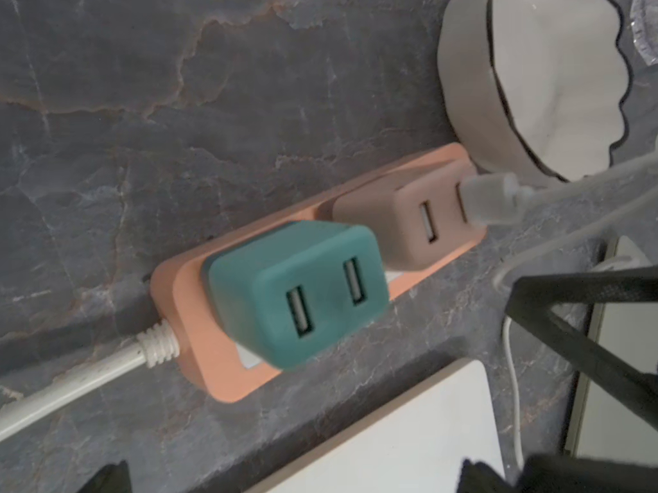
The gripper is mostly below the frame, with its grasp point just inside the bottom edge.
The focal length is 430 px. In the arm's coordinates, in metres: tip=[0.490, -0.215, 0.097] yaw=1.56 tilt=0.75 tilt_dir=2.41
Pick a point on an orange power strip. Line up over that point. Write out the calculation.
Orange power strip: at (207, 377)
Spot straight below the gripper: (176, 390)
Gap right in the image ≈ 0.001 m
Gap up in the image ≈ 0.010 m
Image right, in the arm's axes = (cos(yaw), sin(yaw)) = (cos(1.56), sin(1.56)) = (0.011, 1.000)
Image up, in the arm's axes = (-sin(yaw), cos(yaw)) = (-1.000, 0.011)
Move = gap right * image right + gap up * image up = 0.001 * (0.011, 1.000) + 0.010 * (-1.000, 0.011) = (-0.010, 0.001) m
Target = tip + move = (0.490, -0.215) + (-0.010, 0.001) = (0.480, -0.214) m
Distance to move = sqrt((-0.010)^2 + 0.001^2) = 0.010 m
Lined up already (within 0.02 m)? 0.010 < 0.02, so yes
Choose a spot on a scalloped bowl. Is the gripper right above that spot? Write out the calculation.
Scalloped bowl: at (541, 49)
Spot straight below the gripper: (176, 390)
Gap right in the image ≈ 0.237 m
Gap up in the image ≈ 0.180 m
Image right, in the arm's axes = (cos(yaw), sin(yaw)) = (cos(1.56), sin(1.56)) = (0.011, 1.000)
Image up, in the arm's axes = (-sin(yaw), cos(yaw)) = (-1.000, 0.011)
Move = gap right * image right + gap up * image up = 0.237 * (0.011, 1.000) + 0.180 * (-1.000, 0.011) = (-0.177, 0.239) m
Target = tip + move = (0.490, -0.215) + (-0.177, 0.239) = (0.313, 0.024) m
Distance to move = sqrt((-0.177)^2 + 0.239^2) = 0.297 m
Lined up (within 0.02 m)? 0.297 >= 0.02, so no
